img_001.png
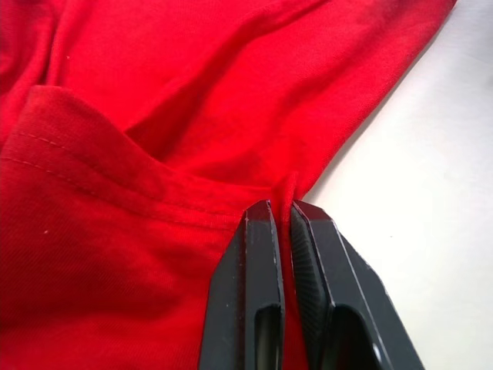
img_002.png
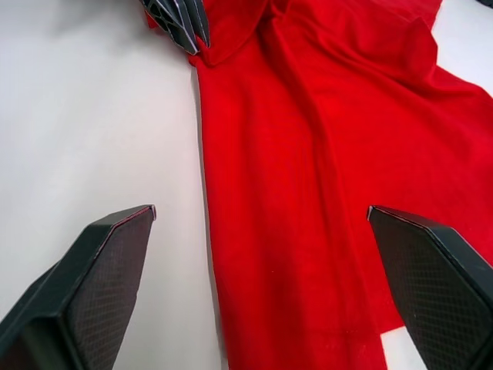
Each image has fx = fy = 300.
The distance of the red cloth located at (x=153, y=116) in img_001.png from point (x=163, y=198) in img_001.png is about 1.3 inches.
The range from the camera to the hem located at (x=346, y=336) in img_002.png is 5.2 inches.
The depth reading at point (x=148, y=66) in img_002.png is 8.4 inches.
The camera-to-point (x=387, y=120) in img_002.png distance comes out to 9.2 inches.
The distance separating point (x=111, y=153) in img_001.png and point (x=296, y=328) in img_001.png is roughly 2.7 inches.
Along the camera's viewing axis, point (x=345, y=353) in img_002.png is 5.0 inches out.
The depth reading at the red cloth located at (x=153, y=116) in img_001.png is 4.3 inches.
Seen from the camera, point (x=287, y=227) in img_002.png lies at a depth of 6.2 inches.
